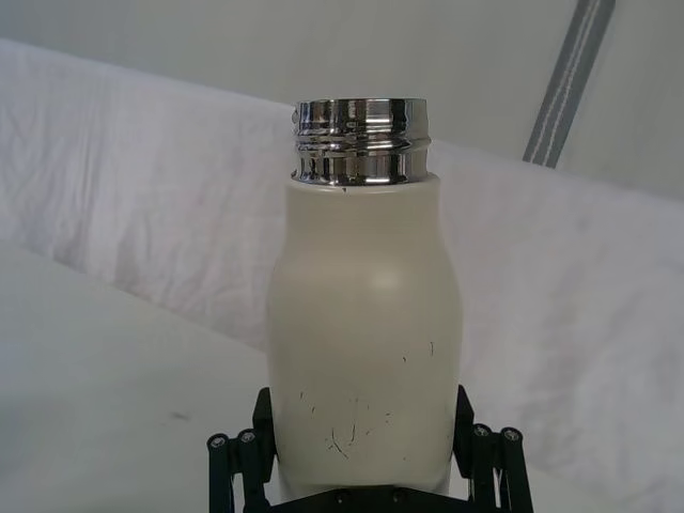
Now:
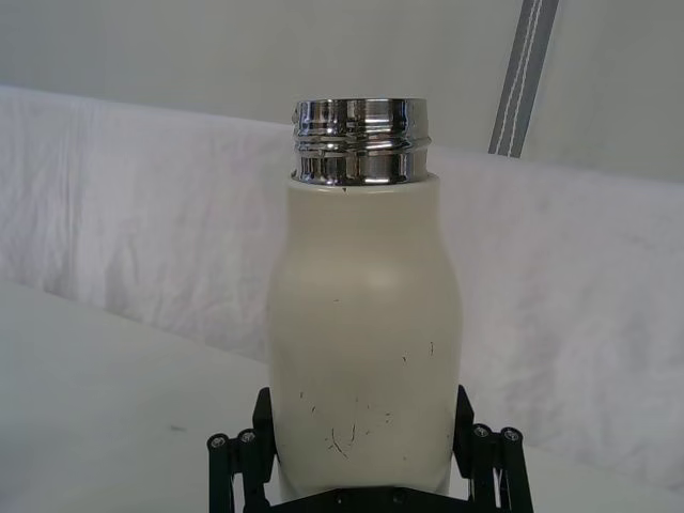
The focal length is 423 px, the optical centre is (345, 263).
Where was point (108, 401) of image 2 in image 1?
[110, 383]
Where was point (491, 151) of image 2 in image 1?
[525, 158]
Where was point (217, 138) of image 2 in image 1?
[243, 118]
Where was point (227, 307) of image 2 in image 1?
[238, 294]
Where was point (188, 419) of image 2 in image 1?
[191, 410]
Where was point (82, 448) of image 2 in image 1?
[80, 432]
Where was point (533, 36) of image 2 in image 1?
[585, 39]
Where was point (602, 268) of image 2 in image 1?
[638, 293]
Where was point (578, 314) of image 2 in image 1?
[607, 339]
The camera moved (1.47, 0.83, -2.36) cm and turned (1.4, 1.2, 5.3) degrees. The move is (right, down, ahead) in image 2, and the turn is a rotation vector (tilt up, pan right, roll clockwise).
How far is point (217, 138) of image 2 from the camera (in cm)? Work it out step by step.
Same point in image 1: (243, 118)
Lens distortion: small
Without the rotation = (243, 118) rotated by (-1.4, -1.2, -5.3) degrees = (222, 139)
Shift in x = 222 - 217 = 5 px, too small to triangulate
Depth by eye: about 59.1 cm
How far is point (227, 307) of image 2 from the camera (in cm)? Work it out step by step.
Same point in image 1: (238, 294)
Lens distortion: small
Without the rotation = (238, 294) rotated by (-1.4, -1.2, -5.3) degrees = (232, 315)
Shift in y = 315 - 307 = 8 px, too small to triangulate
Depth by eye: about 63.6 cm
